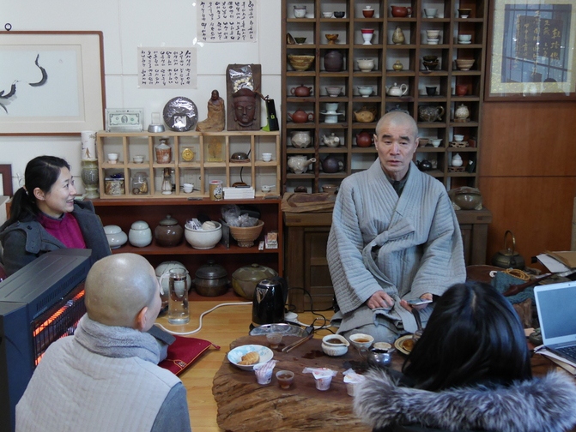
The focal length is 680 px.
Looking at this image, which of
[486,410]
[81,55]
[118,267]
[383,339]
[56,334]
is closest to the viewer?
[486,410]

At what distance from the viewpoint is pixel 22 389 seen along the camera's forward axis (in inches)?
92.7

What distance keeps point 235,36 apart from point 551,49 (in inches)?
80.4

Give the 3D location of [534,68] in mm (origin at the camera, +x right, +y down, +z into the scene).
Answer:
(1601, -963, 4431)

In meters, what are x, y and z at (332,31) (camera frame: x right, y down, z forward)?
(0.29, -1.21, 4.42)

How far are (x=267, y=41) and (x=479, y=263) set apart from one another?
1.95m

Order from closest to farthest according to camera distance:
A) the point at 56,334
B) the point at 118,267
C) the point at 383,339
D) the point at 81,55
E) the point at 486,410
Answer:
the point at 486,410 < the point at 118,267 < the point at 56,334 < the point at 383,339 < the point at 81,55

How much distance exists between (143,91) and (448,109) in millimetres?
1977

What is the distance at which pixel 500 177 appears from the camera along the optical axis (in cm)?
458

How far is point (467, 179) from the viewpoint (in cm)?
459

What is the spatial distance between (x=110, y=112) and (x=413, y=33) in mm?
2020

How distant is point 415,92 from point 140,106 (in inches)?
70.5

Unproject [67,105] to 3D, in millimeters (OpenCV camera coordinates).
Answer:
(-1432, -722, 4388)

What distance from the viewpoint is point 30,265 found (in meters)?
2.69

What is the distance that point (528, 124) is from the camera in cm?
452

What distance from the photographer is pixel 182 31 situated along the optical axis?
4333 mm

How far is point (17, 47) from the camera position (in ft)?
14.1

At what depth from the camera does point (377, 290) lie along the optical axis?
3243 millimetres

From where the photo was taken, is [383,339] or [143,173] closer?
[383,339]

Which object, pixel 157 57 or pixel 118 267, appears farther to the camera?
pixel 157 57

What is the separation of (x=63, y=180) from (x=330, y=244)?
1.34 m

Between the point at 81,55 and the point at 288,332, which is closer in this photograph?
the point at 288,332

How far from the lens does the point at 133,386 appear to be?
160 centimetres
